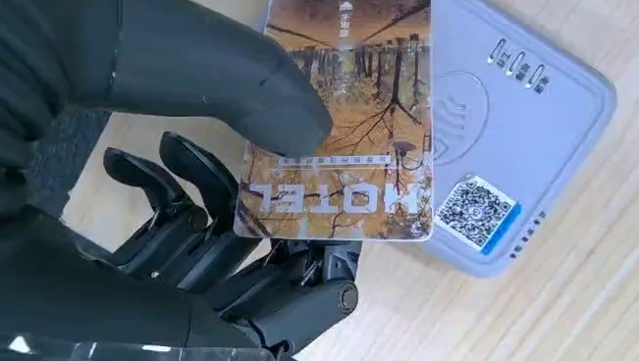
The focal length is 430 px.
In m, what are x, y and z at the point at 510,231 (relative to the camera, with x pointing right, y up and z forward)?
(0.074, -0.020, 0.162)

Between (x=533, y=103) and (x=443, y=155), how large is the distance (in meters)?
0.038

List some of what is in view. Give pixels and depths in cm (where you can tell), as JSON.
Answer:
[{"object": "card", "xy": [346, 119]}, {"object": "sensor", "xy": [514, 109], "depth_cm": 15.6}]

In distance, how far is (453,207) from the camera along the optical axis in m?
0.161

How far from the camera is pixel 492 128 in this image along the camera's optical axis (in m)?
0.157

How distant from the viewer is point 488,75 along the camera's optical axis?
15.5 cm

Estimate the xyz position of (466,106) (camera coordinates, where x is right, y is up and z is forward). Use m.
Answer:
(0.054, 0.027, 0.156)

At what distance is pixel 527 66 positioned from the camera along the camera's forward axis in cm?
15.5

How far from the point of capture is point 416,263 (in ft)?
0.601

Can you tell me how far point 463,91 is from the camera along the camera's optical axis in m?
0.156

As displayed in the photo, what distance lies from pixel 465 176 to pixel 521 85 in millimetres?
38

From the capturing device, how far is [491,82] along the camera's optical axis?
0.155 m

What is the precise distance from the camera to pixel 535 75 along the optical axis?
0.508ft
